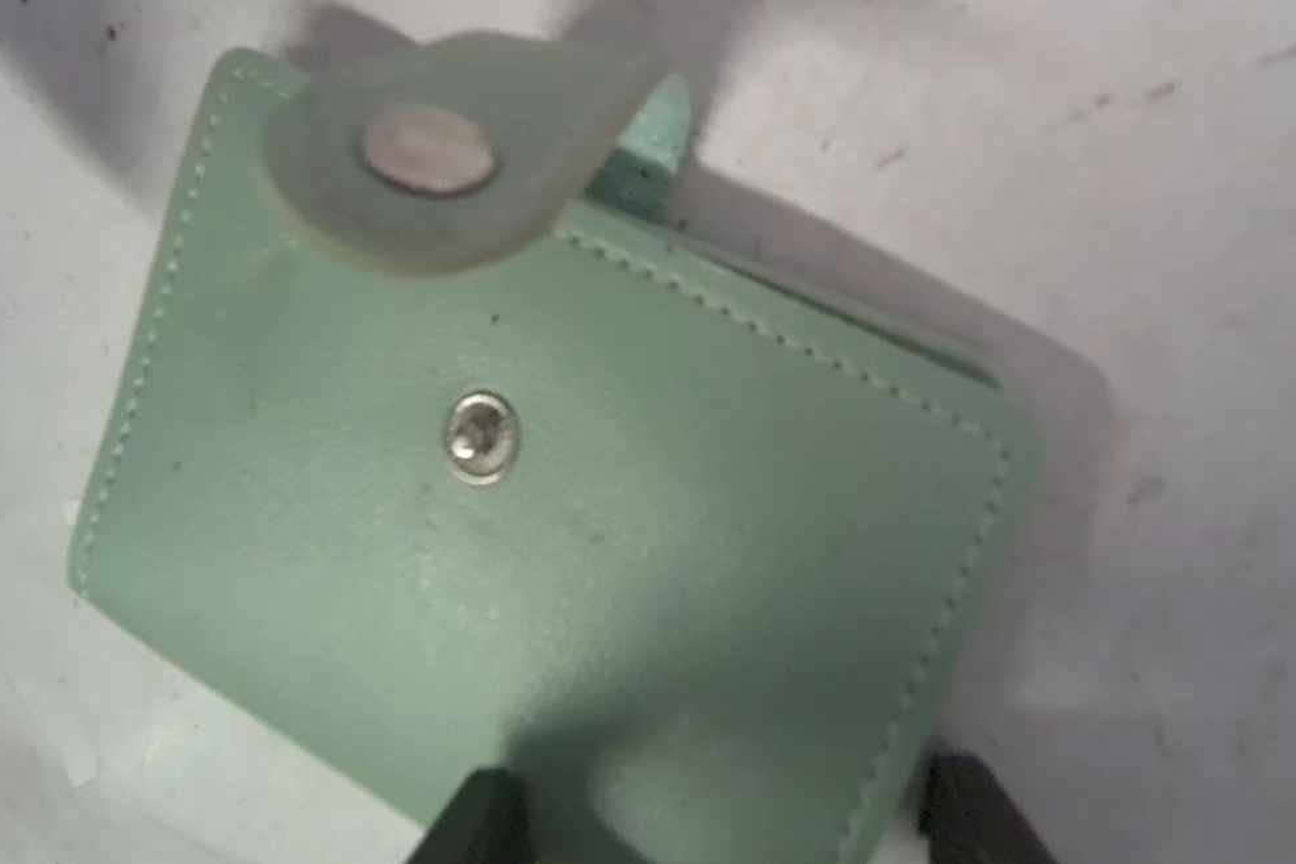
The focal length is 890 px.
- Could a parallel gripper set to 0.1m close around the sage-green leatherette card holder?
- Yes
- How much does the sage-green leatherette card holder measure along its longest side?
- around 0.103m
- What distance separates the sage-green leatherette card holder from the camera?
- 0.091m, roughly.
